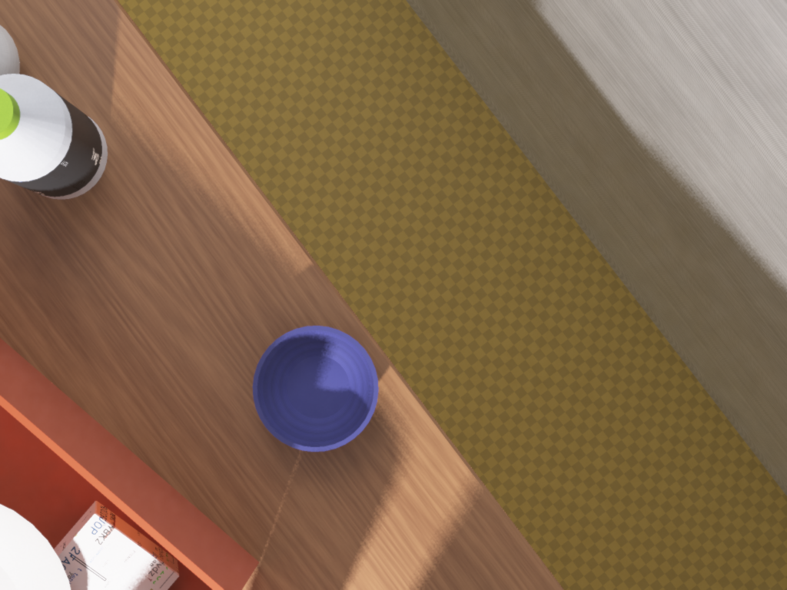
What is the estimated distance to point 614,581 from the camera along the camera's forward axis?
151.7 centimetres

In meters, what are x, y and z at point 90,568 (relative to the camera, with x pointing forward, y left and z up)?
(0.770, 0.196, -0.177)

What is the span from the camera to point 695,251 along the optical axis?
113.7 centimetres

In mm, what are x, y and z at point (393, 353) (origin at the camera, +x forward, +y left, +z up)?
(1530, 0, -76)

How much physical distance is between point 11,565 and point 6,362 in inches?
5.10

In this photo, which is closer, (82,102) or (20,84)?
(20,84)

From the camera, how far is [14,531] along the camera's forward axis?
0.75m

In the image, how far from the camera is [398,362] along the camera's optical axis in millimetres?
1529

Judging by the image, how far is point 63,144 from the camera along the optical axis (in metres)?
0.72

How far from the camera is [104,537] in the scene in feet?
2.52

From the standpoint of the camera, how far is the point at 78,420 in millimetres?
780

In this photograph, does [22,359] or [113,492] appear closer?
[113,492]

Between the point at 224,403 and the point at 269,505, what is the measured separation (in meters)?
0.08

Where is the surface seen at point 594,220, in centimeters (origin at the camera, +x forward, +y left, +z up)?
(143.7, -24.3, 9.0)

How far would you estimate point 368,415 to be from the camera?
0.79m

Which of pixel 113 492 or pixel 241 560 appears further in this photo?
pixel 241 560

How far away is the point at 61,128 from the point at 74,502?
26.0 centimetres

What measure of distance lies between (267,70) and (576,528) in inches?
28.03

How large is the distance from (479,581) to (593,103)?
19.37 inches

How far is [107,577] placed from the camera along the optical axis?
773 millimetres

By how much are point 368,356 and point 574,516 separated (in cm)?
81.2
